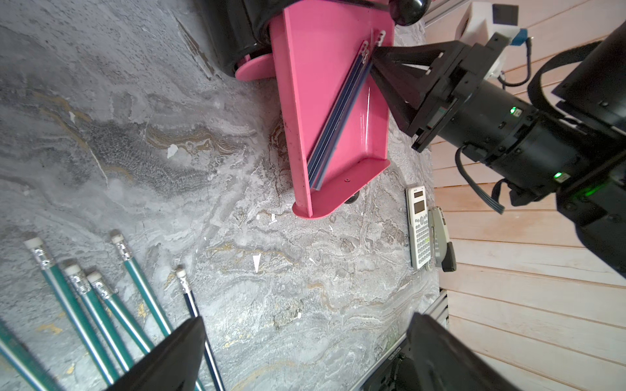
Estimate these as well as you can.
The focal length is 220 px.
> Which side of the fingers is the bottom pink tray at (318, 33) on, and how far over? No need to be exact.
1 centimetre right
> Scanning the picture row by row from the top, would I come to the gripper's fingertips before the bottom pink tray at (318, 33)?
no
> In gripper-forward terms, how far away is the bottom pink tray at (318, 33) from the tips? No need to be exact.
about 19 centimetres
